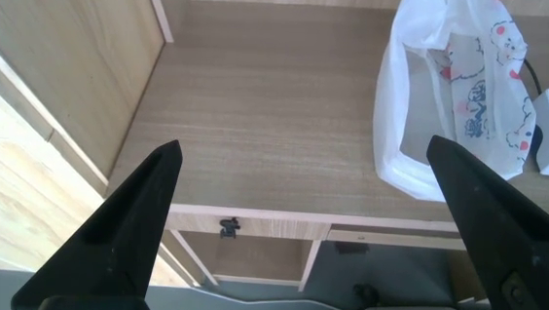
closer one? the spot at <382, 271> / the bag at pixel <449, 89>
bag at pixel <449, 89>
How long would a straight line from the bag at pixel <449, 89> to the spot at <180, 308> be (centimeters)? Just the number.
92.0
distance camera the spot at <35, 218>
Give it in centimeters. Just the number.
52.7
